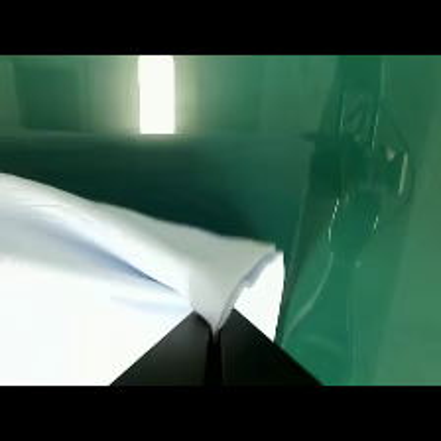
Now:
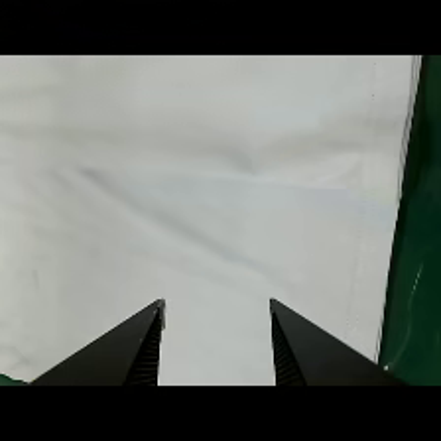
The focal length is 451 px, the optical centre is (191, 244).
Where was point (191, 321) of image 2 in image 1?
out of view
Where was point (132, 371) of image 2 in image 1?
on the gripper
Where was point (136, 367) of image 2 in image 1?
on the gripper
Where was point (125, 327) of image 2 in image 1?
on the gripper
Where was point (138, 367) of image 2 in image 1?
on the gripper
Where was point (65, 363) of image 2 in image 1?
on the gripper
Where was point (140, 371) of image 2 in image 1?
on the gripper
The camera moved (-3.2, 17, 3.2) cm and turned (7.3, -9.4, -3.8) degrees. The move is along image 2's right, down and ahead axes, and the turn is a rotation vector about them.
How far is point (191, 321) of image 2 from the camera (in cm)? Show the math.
In image 1: out of view, so can't triangulate
Depth ≈ 36.4 cm
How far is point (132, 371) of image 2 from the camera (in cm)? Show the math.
In image 1: it moves with the camera, so can't triangulate
Depth ≈ 12.7 cm
